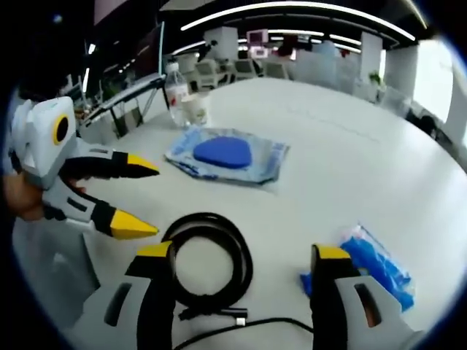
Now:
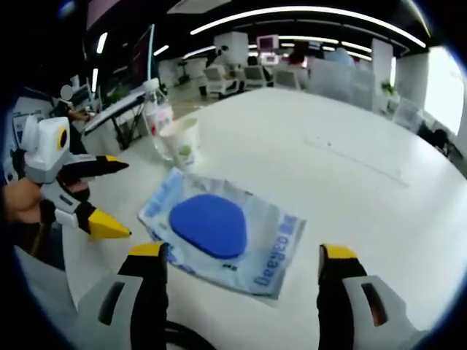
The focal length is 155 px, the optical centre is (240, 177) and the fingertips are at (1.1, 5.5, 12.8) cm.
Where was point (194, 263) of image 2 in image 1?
[215, 172]
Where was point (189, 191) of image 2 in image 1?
[206, 137]
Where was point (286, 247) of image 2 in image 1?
[278, 156]
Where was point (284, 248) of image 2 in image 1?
[277, 156]
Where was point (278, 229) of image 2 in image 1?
[272, 148]
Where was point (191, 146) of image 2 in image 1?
[206, 110]
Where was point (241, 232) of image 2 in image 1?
[247, 152]
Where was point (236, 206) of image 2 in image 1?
[243, 140]
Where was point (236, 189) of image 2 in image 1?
[241, 133]
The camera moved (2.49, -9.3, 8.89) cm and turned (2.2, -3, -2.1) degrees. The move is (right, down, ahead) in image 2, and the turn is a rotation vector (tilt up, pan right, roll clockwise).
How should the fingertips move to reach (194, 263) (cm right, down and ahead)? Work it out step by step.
In image 1: (215, 172)
Lens distortion: too large to triangulate
Depth by eye ~ 14.5 cm
Right of the camera ~ -5.0 cm
Down from the camera ~ 9.3 cm
Offset = (right, down, depth) - fingertips = (-5.0, 9.3, 14.5) - (1.1, 5.5, 12.8) = (-6.1, 3.8, 1.7) cm
Between the fingers? no
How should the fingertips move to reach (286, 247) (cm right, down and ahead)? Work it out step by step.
In image 1: (278, 156)
Lens distortion: too large to triangulate
Depth by eye ~ 14.0 cm
Right of the camera ~ 4.6 cm
Down from the camera ~ 7.0 cm
Offset = (right, down, depth) - fingertips = (4.6, 7.0, 14.0) - (1.1, 5.5, 12.8) = (3.5, 1.5, 1.2) cm
Between the fingers? maybe
